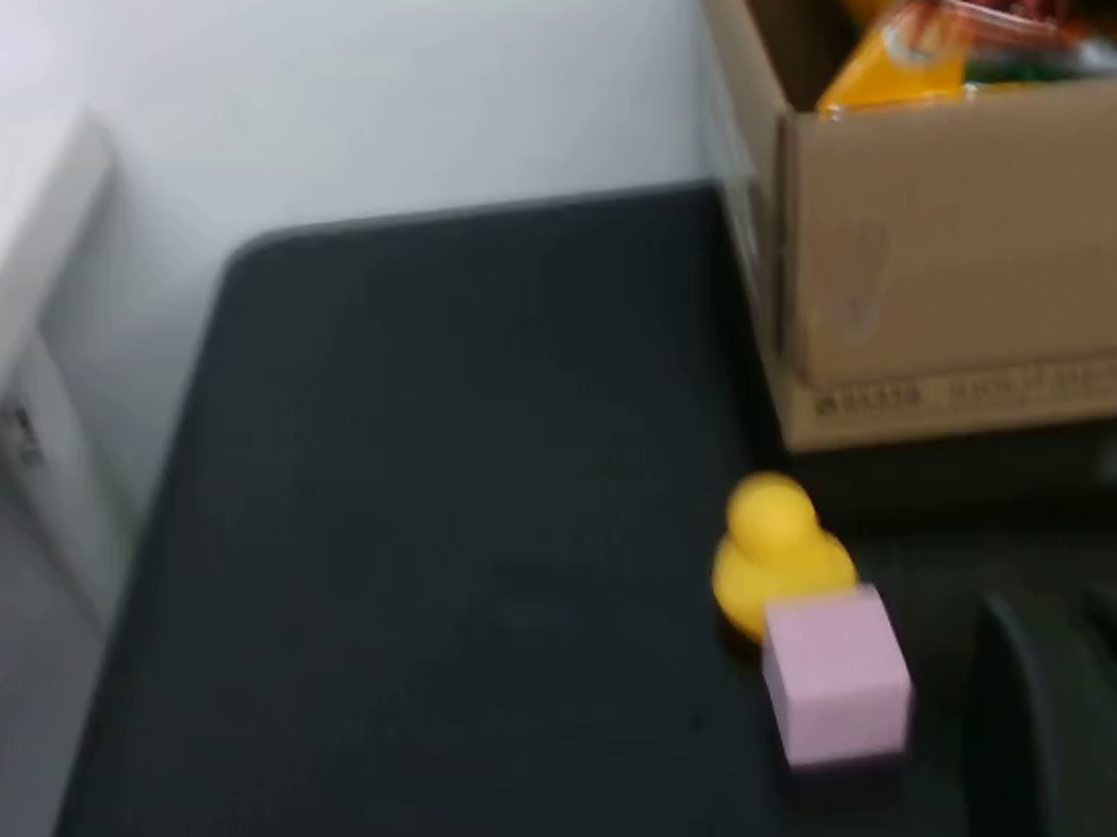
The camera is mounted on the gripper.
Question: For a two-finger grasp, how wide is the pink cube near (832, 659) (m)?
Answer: Approx. 0.04 meters

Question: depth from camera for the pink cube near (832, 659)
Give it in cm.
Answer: Approx. 37 centimeters

